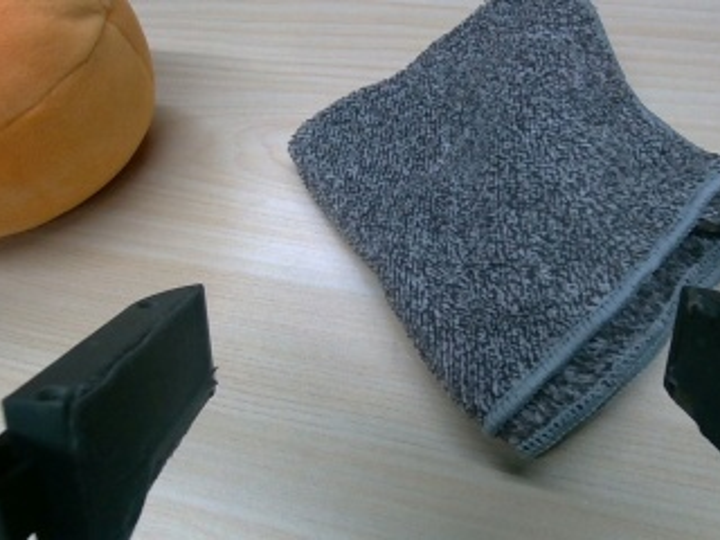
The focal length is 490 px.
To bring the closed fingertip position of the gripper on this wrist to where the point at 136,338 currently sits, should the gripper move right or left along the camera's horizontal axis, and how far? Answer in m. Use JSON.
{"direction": "left", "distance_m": 0.049}

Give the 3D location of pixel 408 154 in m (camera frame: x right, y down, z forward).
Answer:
(0.019, -0.045, 0.191)

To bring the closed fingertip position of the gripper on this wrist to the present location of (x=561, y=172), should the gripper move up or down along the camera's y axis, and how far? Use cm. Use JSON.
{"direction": "up", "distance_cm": 3.8}

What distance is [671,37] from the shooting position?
0.220 metres

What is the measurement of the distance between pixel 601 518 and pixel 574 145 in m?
0.115

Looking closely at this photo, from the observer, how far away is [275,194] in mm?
211

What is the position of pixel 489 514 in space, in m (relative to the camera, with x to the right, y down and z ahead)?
(0.038, 0.072, 0.142)

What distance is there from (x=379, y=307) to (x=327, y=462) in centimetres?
5.6

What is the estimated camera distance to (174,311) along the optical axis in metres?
0.080

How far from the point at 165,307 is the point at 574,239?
119 mm

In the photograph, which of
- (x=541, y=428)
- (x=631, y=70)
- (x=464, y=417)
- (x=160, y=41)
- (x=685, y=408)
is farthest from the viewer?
(x=160, y=41)

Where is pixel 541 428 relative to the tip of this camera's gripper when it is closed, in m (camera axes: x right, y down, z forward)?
(0.034, 0.038, 0.023)

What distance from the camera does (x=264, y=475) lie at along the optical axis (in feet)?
0.518

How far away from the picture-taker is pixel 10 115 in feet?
0.529

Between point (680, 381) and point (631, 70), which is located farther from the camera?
point (631, 70)

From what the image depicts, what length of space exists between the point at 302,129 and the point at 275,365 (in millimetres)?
96

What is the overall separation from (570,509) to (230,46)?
0.262 m

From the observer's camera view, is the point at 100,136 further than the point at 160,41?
No

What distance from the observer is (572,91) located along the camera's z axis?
0.551 ft

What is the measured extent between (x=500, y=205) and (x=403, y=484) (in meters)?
0.094

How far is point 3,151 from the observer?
166mm

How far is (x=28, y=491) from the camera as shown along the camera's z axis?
6.0 centimetres

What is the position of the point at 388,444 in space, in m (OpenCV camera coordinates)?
(0.009, 0.056, 0.156)

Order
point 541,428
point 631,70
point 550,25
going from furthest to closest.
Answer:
point 631,70
point 550,25
point 541,428

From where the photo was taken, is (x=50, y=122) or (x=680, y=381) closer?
(x=680, y=381)

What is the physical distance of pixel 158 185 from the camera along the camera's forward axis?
22.5 centimetres

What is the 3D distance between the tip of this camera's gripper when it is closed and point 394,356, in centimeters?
6.3
